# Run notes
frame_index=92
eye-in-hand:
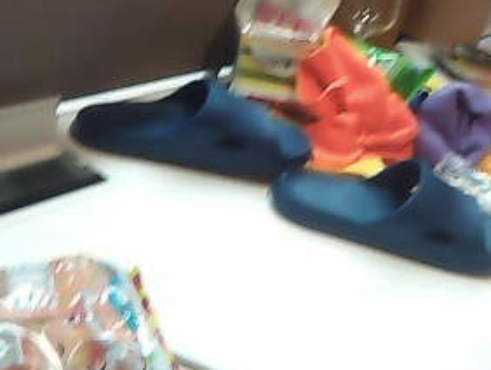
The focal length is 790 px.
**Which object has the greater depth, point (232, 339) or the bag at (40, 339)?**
point (232, 339)

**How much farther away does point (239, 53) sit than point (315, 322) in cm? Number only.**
28.3

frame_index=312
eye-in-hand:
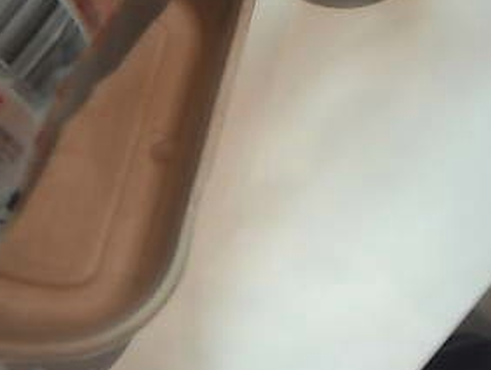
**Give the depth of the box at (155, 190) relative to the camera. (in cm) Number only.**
30.6

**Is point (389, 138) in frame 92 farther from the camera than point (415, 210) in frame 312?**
Yes

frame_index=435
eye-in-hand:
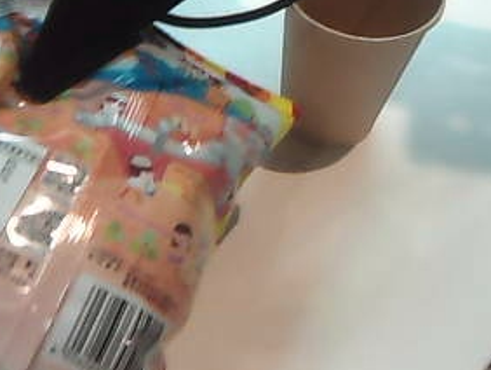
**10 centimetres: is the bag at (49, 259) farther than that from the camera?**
Yes

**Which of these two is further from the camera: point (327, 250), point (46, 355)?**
point (327, 250)

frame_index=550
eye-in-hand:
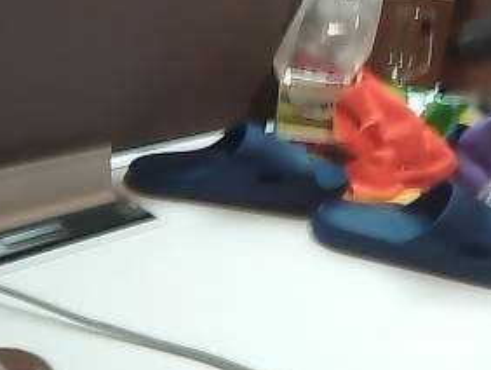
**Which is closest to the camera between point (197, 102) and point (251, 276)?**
point (251, 276)

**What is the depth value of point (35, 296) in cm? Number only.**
74.9

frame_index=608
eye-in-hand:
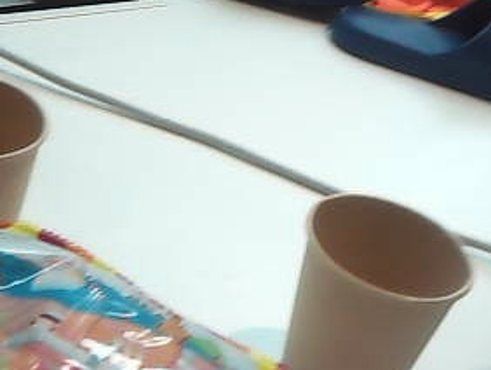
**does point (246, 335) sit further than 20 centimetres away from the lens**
Yes

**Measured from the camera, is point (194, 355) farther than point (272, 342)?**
No

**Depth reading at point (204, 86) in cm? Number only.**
64.2

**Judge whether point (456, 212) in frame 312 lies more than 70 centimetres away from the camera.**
No

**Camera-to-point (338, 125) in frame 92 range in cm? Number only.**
100.1

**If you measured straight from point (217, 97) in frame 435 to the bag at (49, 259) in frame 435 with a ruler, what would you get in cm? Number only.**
8.4

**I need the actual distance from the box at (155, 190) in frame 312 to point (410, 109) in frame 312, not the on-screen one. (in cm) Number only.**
11.8

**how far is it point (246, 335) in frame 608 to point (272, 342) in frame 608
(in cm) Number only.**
1.4

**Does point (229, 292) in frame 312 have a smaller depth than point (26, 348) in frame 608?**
No

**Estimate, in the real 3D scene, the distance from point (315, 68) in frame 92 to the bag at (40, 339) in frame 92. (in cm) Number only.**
56.4

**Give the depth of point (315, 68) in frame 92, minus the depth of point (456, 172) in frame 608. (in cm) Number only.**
37.3

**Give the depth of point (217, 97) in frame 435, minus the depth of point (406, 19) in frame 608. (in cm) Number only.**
-54.1

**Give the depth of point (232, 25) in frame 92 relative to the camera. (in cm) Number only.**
107.9

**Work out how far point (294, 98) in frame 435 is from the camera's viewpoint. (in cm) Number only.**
39.6

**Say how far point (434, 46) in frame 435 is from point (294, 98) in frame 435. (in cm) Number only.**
12.3

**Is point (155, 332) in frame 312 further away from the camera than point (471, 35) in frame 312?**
No

